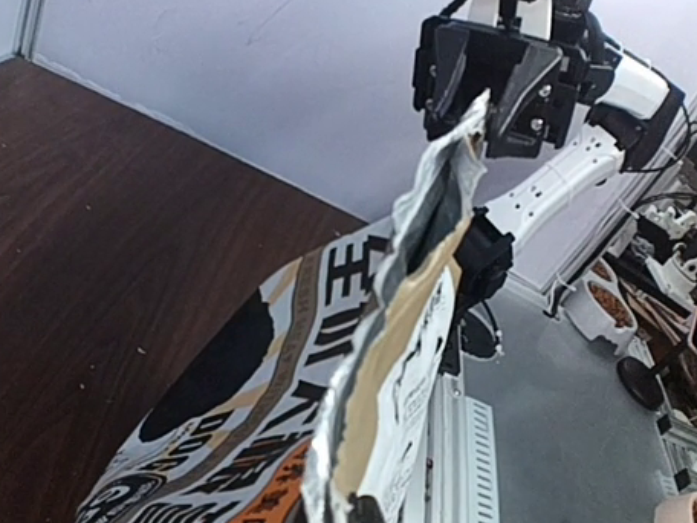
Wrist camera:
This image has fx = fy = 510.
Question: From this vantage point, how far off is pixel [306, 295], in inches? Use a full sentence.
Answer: Looking through the camera, pixel [306, 295] is about 11.4in away.

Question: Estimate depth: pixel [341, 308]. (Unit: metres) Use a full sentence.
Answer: Measured from the camera, pixel [341, 308] is 0.268m away.

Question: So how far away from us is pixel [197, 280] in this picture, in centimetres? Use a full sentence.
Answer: The estimated depth of pixel [197, 280] from the camera is 51.9cm.

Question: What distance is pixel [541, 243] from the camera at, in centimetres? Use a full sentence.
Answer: The camera is separated from pixel [541, 243] by 81.7cm.

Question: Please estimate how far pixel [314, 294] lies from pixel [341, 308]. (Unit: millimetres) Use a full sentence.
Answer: A string stretched from pixel [314, 294] to pixel [341, 308] would measure 25mm.

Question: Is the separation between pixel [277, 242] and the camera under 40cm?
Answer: No.

